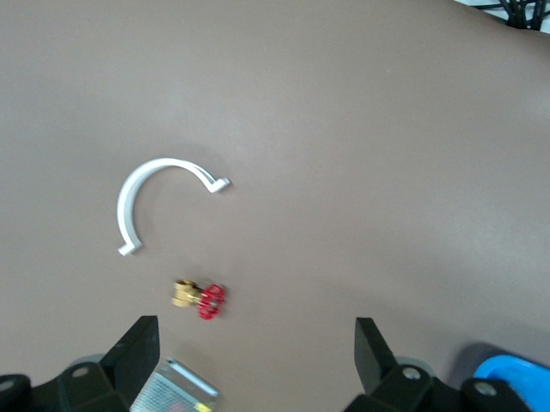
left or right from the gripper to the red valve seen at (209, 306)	left
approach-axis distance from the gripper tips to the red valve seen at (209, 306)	301 millimetres
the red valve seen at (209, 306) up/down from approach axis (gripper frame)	down by 103 millimetres
